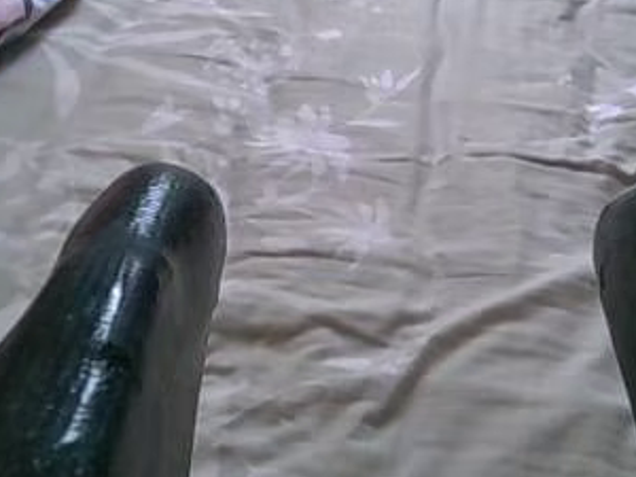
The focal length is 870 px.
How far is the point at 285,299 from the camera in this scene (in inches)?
21.08

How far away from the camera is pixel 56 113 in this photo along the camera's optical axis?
0.660 m

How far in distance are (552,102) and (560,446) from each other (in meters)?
0.339

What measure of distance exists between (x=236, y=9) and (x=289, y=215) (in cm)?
28.8

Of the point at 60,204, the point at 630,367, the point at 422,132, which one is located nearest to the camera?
the point at 630,367

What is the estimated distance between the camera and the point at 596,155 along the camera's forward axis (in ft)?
2.173

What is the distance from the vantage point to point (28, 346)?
2.72 inches

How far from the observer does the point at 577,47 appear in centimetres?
77.5

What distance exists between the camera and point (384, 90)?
0.713 metres

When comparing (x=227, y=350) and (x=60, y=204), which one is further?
(x=60, y=204)

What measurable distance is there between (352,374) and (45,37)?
16.81 inches

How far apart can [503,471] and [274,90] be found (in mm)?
374

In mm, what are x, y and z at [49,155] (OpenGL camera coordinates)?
(-195, 61, -622)

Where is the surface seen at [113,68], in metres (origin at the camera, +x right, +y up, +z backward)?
(-0.172, 0.142, -0.709)

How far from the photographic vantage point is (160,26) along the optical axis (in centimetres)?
76.5

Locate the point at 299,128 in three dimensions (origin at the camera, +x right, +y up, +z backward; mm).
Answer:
(-16, 87, -671)

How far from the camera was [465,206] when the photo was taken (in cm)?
61.1

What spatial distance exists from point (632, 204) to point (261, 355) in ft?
1.382

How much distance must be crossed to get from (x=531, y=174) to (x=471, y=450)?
25.3 centimetres

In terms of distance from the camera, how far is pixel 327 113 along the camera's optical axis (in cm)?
68.7

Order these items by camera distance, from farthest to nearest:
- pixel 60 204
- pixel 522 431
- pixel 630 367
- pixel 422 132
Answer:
1. pixel 422 132
2. pixel 60 204
3. pixel 522 431
4. pixel 630 367

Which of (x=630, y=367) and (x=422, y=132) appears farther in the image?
(x=422, y=132)

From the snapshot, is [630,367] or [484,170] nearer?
[630,367]
